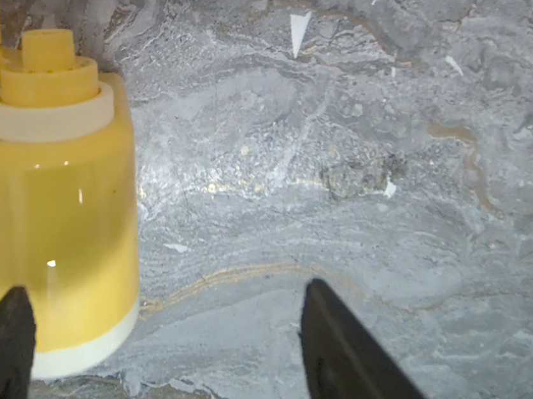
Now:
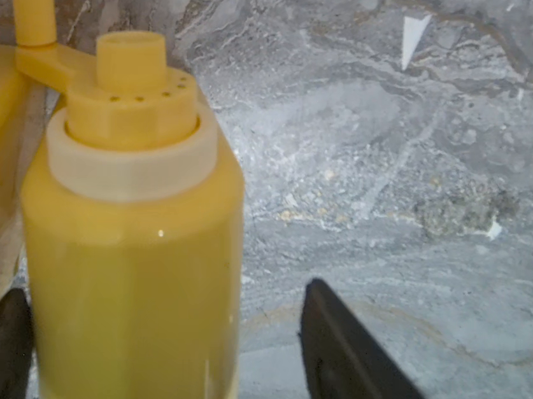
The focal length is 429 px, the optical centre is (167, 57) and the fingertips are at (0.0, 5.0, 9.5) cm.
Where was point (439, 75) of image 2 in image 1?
[325, 60]
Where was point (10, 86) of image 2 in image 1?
out of view
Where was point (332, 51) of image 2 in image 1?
[234, 46]
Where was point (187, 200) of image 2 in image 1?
[88, 141]
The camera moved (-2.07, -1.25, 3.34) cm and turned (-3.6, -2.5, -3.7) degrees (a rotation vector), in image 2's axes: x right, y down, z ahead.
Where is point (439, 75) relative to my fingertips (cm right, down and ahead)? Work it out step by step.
Same point in image 1: (325, 60)
Lens distortion: small
With the camera's turn undone = (325, 60) rotated by (3.6, 2.5, 3.7) degrees = (347, 44)
Disparity in x = 347 - 439 = -92 px
Pixels from centre = 347 - 167 = 180 px
Depth = (focal length * move right - pixels from centre * move ahead) / disparity = (429 * (-2.07) - 180 * 3.34) / (-92) = (-888.03 - 601.2) / (-92) = -1489.23 / (-92) = 16.2 cm
Right of the camera = (x - centre x) * depth / focal length = (439 - 167) * 16.2 / 429 = 10.3 cm
Down from the camera = (y - centre y) * depth / focal length = (75 - 57) * 16.2 / 429 = 0.7 cm
Offset = (right, down, depth) - fingertips = (10.3, 0.7, 16.2) - (0.0, 5.0, 9.5) = (10.3, -4.3, 6.7) cm
Between the fingers? no
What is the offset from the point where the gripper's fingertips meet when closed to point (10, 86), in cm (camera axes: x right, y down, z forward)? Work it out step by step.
Same point in image 1: out of view, so can't triangulate
Depth by eye ≈ 10.7 cm
Right of the camera = (x - centre x) * depth / focal length = (10 - 167) * 10.7 / 429 = -3.9 cm
Down from the camera = (y - centre y) * depth / focal length = (86 - 57) * 10.7 / 429 = 0.7 cm
Offset = (right, down, depth) - fingertips = (-3.9, 0.7, 10.7) - (0.0, 5.0, 9.5) = (-3.9, -4.3, 1.2) cm
Between the fingers? no
